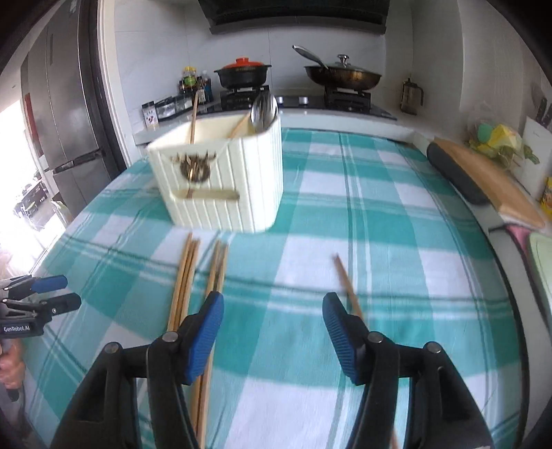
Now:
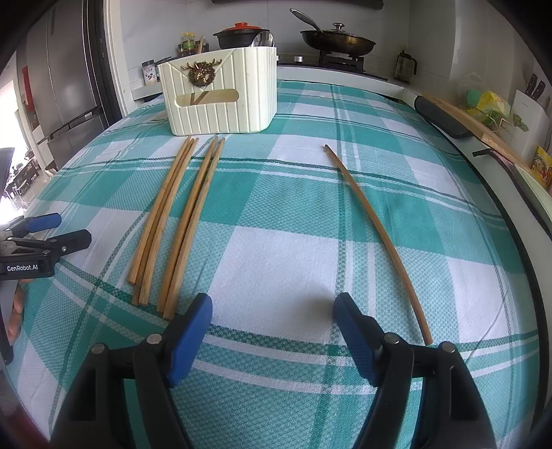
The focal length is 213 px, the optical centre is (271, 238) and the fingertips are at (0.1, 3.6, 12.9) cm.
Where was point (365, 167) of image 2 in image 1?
[375, 284]
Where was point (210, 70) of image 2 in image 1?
[204, 166]
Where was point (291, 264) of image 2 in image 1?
[295, 414]
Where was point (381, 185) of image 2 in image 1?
[390, 310]
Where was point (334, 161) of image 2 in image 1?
[344, 281]
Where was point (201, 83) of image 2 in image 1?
[196, 179]
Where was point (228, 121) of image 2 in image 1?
[231, 220]
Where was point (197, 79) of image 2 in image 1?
[191, 176]
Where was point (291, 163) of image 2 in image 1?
[299, 290]
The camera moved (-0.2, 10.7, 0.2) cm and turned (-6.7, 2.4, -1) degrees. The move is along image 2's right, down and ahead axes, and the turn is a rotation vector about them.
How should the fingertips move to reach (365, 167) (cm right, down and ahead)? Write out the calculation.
In image 1: (375, 284)
Lens distortion: too large to triangulate
Depth by eye ≈ 21.3 cm
Right of the camera ≈ 10.5 cm
Down from the camera ≈ -8.0 cm
Offset = (right, down, depth) - fingertips = (10.5, -8.0, 21.3) - (0.1, 3.6, 12.9) = (10.4, -11.6, 8.4) cm
Would closing now pinch that exact spot? no
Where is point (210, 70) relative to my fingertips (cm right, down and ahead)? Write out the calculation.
In image 1: (204, 166)
Lens distortion: too large to triangulate
Depth by eye ≈ 19.5 cm
Right of the camera ≈ -7.7 cm
Down from the camera ≈ -21.0 cm
Offset = (right, down, depth) - fingertips = (-7.7, -21.0, 19.5) - (0.1, 3.6, 12.9) = (-7.8, -24.6, 6.6) cm
Would closing now pinch that exact spot? no
